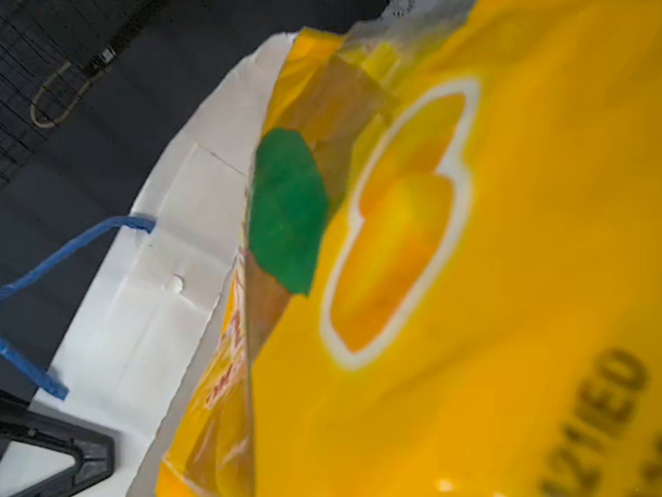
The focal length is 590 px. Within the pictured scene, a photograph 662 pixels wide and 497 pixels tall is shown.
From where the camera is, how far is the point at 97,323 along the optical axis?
0.242 meters

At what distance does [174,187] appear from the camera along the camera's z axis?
0.248 m

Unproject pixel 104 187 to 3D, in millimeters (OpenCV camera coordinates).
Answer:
(-247, -61, 632)

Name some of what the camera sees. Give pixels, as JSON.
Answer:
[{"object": "yellow snack packet", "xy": [649, 335]}]

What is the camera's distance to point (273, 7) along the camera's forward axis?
2.281ft

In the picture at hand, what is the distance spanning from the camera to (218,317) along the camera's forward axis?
25.2cm

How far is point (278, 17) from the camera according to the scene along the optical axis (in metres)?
0.705

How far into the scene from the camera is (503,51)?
0.062m

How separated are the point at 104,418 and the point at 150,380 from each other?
0.074ft

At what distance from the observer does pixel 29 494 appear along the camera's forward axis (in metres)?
0.229

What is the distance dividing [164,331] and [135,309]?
15mm

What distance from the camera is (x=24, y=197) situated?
0.581 m

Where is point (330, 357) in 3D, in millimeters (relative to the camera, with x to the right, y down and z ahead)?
(0, 12, 68)
